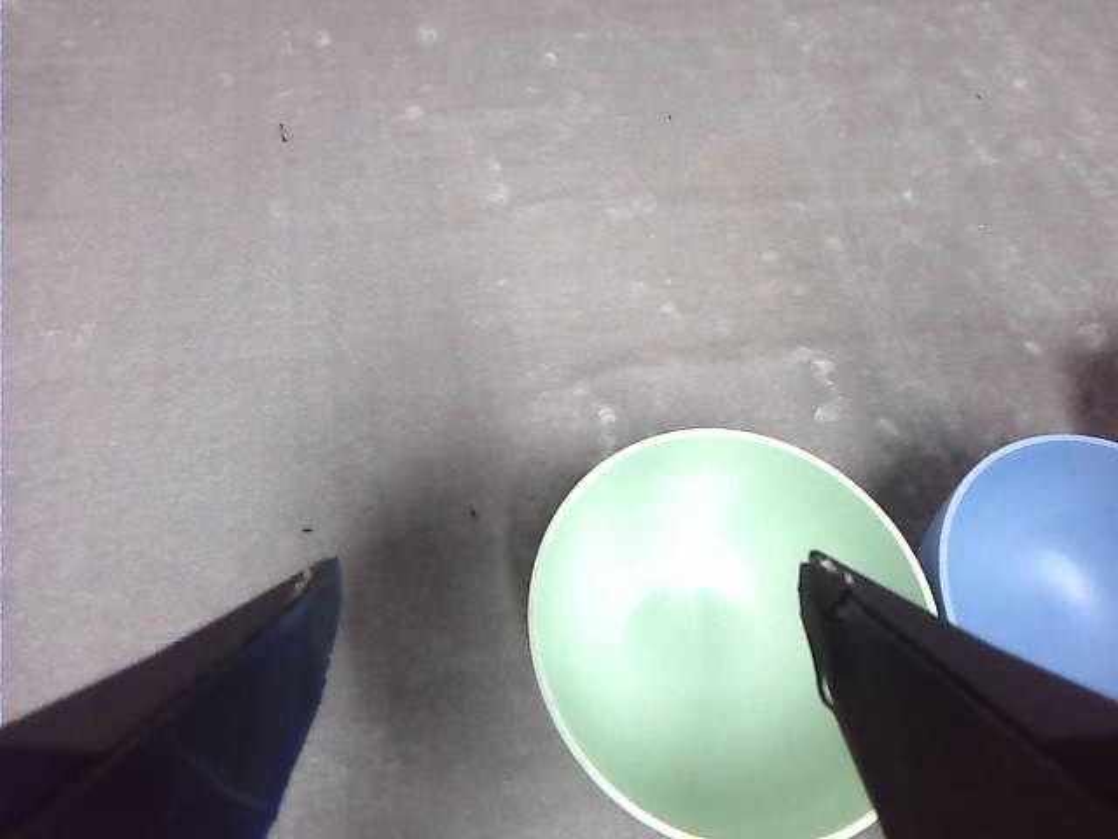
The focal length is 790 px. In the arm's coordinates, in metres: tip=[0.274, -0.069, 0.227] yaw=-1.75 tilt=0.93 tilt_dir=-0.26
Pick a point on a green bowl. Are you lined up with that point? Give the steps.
Green bowl: at (673, 659)
Where the gripper would land if it went straight down: (518, 782)
Gap right in the picture ~ 0.064 m
Gap up in the picture ~ 0.048 m
Picture right, in the arm's axes = (cos(yaw), sin(yaw)) = (cos(-1.75), sin(-1.75)) = (-0.178, -0.984)
Picture up, in the arm's axes = (-sin(yaw), cos(yaw)) = (0.984, -0.178)
Move = gap right * picture right + gap up * picture up = 0.064 * (-0.178, -0.984) + 0.048 * (0.984, -0.178) = (0.036, -0.072) m
Goal = tip + move = (0.274, -0.069) + (0.036, -0.072) = (0.310, -0.141) m
Distance to move = sqrt(0.036**2 + (-0.072)**2) = 0.080 m
Lined up (within 0.02 m)? 0.080 >= 0.02, so no
